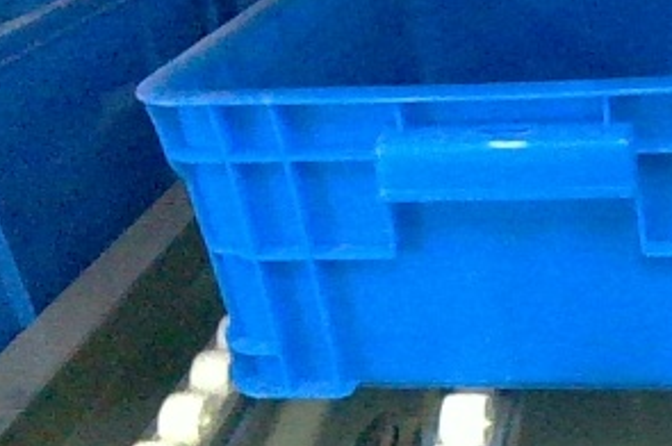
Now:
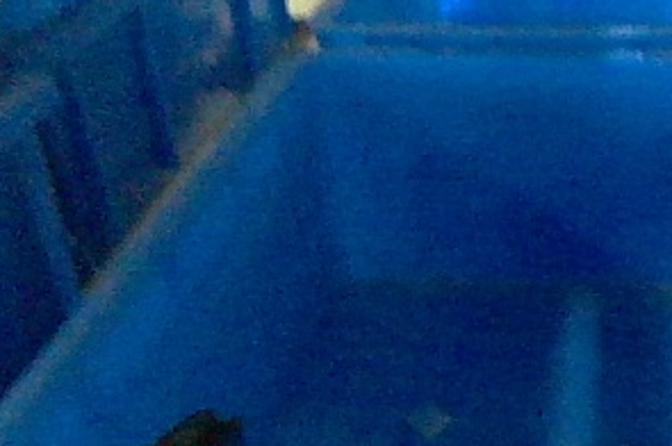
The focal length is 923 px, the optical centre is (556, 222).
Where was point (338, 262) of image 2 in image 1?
[416, 72]
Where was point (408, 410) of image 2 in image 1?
hidden
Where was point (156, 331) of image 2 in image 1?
[311, 19]
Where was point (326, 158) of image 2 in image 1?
out of view
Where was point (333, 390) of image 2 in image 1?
hidden
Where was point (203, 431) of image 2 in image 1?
on the gripper
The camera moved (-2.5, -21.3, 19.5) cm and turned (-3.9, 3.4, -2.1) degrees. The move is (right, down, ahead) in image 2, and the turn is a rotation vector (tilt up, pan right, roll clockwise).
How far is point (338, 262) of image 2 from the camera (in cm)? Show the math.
In image 1: (416, 72)
Lens distortion: small
Without the rotation = (416, 72) rotated by (3.9, -3.4, 2.1) degrees = (364, -2)
Parallax in y = -2 - 262 = -264 px
Pixels from centre = -2 - 222 = -224 px
Depth = (focal length * move down - pixels from centre * move ahead) / parallax = (923 * (-21.3) - (-224) * 19.5) / (-264) = (-19659.9 - (-4368)) / (-264) = -15291.9 / (-264) = 57.9 cm
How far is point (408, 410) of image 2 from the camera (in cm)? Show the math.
In image 1: hidden, so can't triangulate
Depth ~ 50.8 cm
